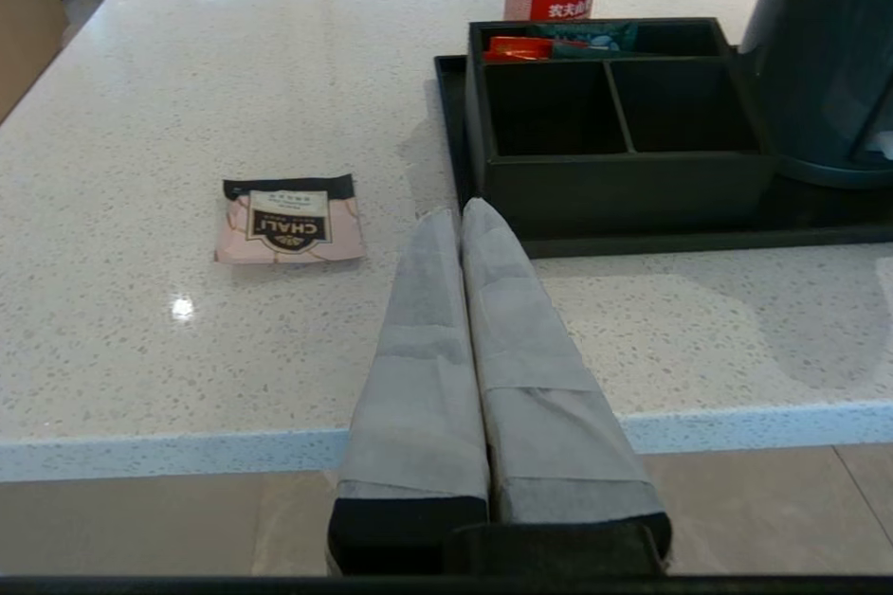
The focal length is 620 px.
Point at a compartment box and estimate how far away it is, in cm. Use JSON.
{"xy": [616, 143], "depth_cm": 35.8}
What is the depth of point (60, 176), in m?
0.45
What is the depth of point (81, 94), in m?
0.54
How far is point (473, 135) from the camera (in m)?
0.39
